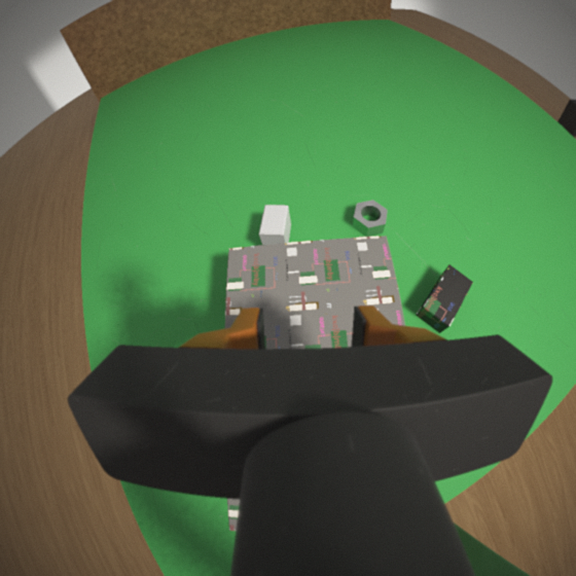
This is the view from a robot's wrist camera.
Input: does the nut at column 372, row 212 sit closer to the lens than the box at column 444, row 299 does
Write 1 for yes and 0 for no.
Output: 0
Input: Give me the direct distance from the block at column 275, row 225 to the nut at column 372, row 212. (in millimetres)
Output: 127
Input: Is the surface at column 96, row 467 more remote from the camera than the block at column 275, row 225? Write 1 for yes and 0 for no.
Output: 1
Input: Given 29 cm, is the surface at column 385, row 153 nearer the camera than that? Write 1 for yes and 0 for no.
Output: 0
